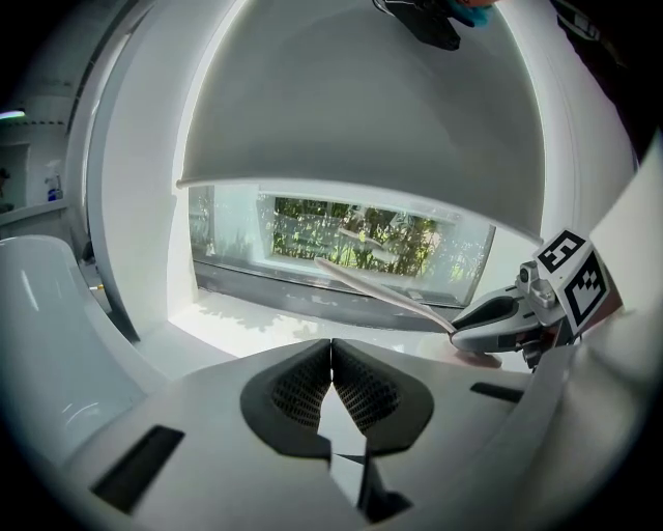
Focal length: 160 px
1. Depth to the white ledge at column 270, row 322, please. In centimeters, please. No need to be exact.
Depth: 35 cm.
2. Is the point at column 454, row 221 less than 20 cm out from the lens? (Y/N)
N
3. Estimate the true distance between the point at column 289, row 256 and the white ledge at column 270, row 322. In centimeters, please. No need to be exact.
The distance is about 34 cm.
